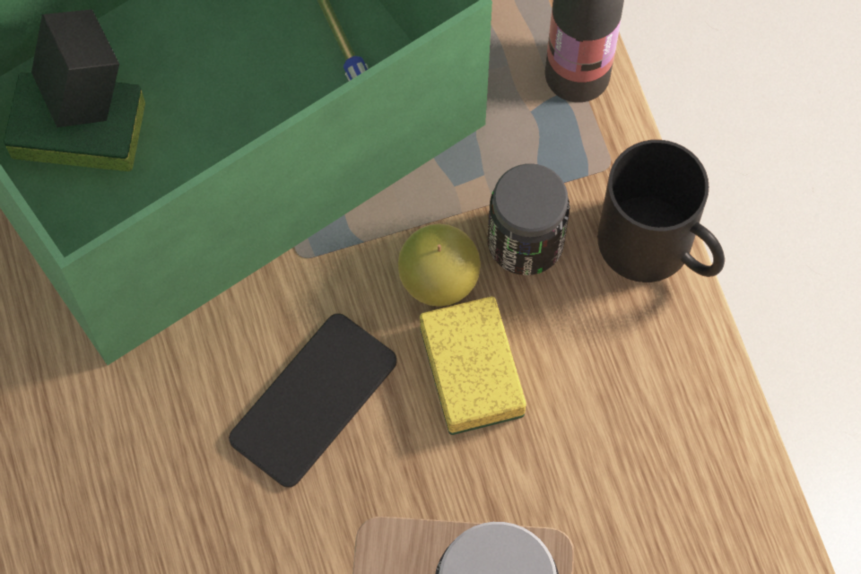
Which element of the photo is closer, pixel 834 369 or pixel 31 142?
pixel 31 142

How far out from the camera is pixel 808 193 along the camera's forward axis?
2424 millimetres

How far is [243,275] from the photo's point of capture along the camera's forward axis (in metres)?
1.678

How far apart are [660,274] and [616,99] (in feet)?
0.595

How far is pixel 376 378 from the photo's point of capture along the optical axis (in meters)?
1.642

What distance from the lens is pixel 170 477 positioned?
5.312 ft

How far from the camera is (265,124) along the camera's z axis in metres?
1.736

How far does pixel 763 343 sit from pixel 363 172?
851 mm

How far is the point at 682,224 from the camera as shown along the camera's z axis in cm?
158.0

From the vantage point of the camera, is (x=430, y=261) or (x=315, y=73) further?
(x=315, y=73)

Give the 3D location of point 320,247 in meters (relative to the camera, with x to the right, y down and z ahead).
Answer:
(-0.097, -0.035, 1.695)

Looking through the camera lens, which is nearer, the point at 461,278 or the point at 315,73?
the point at 461,278

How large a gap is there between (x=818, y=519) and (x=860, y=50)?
633mm

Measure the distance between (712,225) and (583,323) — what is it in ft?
2.552

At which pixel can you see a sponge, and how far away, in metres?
(75,141), 1.694 metres

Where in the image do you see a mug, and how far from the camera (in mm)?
[657, 200], 1708 mm

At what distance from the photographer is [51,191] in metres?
1.712

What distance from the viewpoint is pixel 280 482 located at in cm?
161.0

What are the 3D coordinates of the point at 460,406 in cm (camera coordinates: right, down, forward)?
(2.5, 10.0, 160.9)
